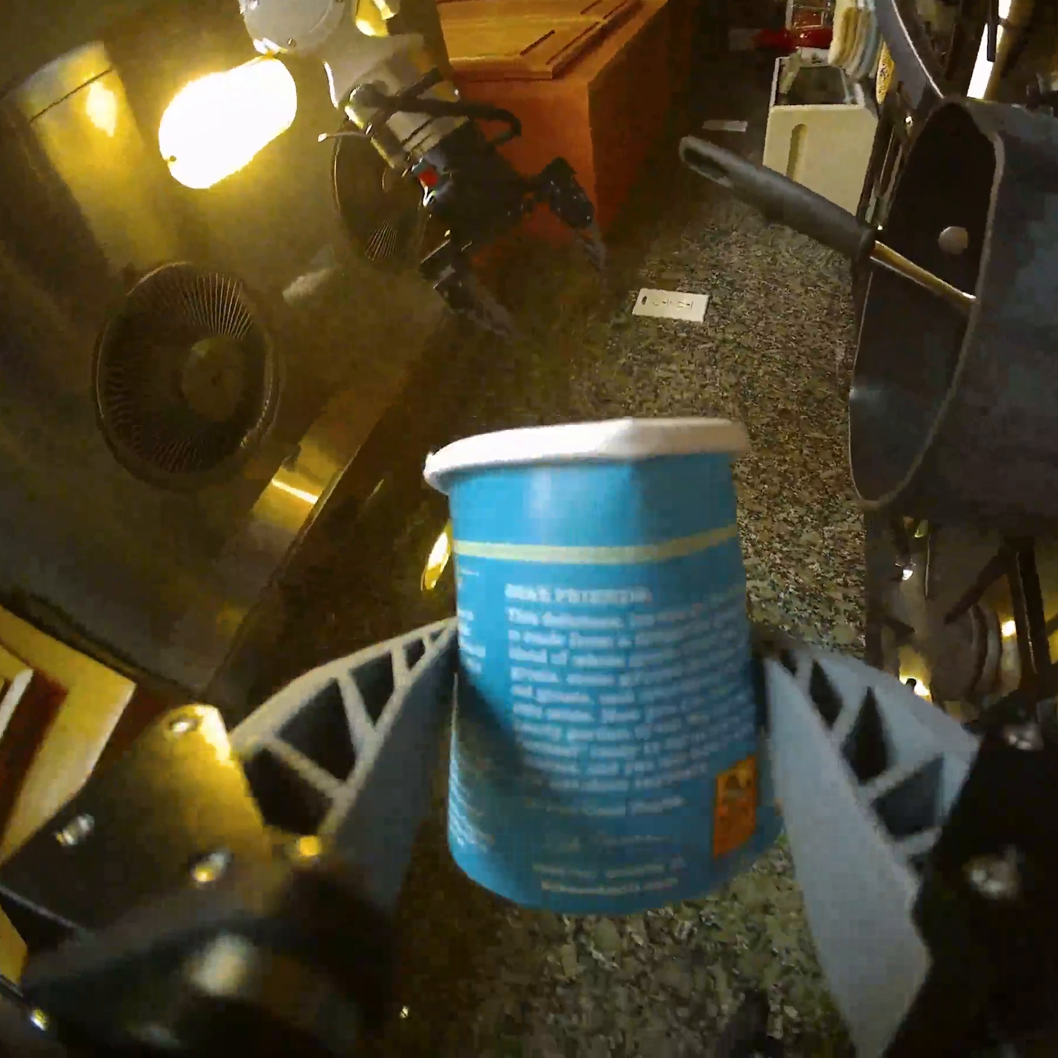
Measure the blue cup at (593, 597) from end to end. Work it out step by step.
True size ≈ 7.8 cm
Endpoints: (579, 424), (621, 913)
Apparent size = √((621 - 579)² + (913 - 424)²) = 491 px
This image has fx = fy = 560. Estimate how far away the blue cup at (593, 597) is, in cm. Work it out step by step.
Distance = focal length · true size / apparent size = 560 · 7.8 / 491 = 8.9 cm
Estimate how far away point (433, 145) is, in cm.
37.1
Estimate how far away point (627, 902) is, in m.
0.083
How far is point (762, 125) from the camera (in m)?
1.331
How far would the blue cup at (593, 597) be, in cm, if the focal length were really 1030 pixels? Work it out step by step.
Distance = focal length · true size / apparent size = 1030 · 7.8 / 491 = 16.4 cm
